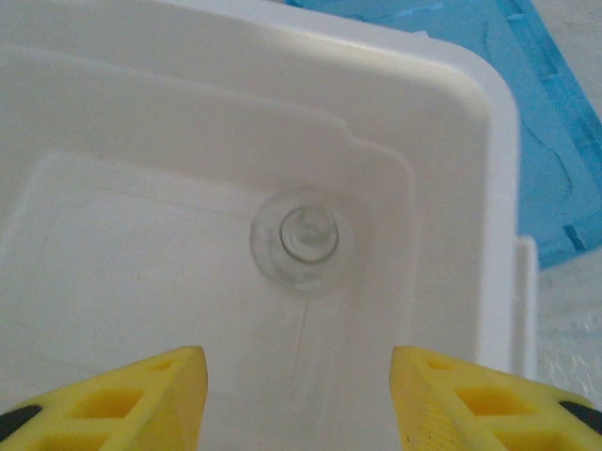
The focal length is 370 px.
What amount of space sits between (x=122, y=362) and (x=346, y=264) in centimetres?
18.5

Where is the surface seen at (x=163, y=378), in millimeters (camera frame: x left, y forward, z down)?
(26, 72, 30)

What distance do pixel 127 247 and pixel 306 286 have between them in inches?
5.74

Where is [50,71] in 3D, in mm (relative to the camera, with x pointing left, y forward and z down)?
(146, 217, -92)

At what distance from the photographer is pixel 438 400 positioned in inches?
2.52

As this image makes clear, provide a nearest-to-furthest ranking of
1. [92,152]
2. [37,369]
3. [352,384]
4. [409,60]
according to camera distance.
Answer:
[409,60]
[352,384]
[37,369]
[92,152]

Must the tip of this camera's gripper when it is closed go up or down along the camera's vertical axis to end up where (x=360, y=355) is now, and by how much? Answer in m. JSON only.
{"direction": "down", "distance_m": 0.049}

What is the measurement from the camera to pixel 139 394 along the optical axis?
68mm

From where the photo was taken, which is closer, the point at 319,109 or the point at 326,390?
the point at 319,109

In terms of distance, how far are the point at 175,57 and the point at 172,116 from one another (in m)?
0.055

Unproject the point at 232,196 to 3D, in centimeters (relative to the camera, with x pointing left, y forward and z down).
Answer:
(5.2, 30.9, -2.5)

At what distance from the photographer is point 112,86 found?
21.8 cm

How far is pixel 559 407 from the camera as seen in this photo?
0.061m

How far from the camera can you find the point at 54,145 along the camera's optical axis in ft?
1.010

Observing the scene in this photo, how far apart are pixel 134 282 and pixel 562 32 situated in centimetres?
48.4

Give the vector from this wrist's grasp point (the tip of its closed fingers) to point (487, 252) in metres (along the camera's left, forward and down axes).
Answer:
(-0.069, 0.040, -0.026)

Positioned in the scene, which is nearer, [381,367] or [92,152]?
[381,367]

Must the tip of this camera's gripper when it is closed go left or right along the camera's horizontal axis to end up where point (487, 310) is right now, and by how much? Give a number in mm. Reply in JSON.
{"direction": "right", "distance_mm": 66}

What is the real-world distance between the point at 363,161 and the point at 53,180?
256 millimetres

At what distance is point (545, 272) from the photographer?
313 millimetres

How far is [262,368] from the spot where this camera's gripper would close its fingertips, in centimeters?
20.0

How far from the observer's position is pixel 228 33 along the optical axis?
0.162 meters

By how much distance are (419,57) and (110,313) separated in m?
0.269

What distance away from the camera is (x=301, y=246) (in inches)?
9.63

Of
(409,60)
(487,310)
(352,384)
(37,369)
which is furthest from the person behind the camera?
(37,369)

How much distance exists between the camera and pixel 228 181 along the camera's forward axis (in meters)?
0.304

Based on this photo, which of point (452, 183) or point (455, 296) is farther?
point (452, 183)
